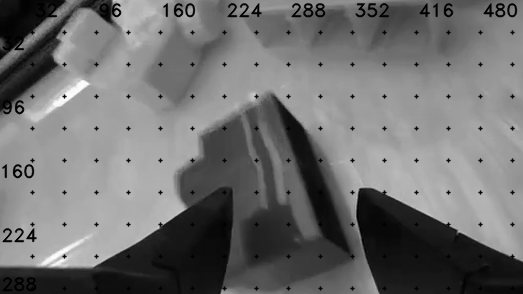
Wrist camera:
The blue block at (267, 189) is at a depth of 11.4 cm.
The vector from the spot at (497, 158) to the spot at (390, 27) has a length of 7.3 cm.
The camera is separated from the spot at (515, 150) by 11.1 cm.
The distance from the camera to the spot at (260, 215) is 11.1 cm.
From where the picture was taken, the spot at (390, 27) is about 15.2 cm away.
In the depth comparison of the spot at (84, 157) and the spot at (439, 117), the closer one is the spot at (439, 117).
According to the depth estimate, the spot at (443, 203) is 11.5 cm from the camera.
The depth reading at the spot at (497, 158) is 11.2 cm.
